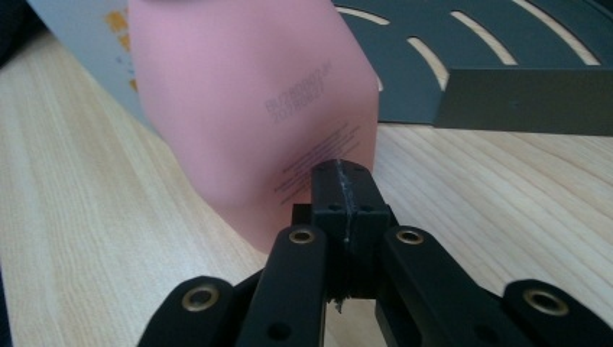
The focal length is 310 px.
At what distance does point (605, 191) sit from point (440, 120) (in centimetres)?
7.7

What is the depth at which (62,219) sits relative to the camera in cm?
17.3

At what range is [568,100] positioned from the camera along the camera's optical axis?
140 mm

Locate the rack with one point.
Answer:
(469, 65)

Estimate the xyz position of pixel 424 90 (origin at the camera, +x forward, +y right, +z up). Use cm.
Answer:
(18.2, 6.9, 4.9)

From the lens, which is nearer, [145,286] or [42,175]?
[145,286]

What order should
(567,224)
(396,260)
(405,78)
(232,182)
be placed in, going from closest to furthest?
(396,260)
(232,182)
(567,224)
(405,78)

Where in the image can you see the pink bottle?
[253, 101]

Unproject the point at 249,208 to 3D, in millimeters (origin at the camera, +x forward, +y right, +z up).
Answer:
(94, -17, -10)

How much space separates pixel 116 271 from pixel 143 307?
2.6 centimetres

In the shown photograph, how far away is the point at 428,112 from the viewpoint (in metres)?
0.174

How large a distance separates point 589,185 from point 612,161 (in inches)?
0.76

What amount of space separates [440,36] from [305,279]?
200mm

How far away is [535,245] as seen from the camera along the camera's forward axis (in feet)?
0.434

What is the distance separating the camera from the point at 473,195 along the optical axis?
0.482 feet

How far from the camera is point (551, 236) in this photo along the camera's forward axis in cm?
13.3

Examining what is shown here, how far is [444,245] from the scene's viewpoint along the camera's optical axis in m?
0.137

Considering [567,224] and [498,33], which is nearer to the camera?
[567,224]

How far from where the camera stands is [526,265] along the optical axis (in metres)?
0.129
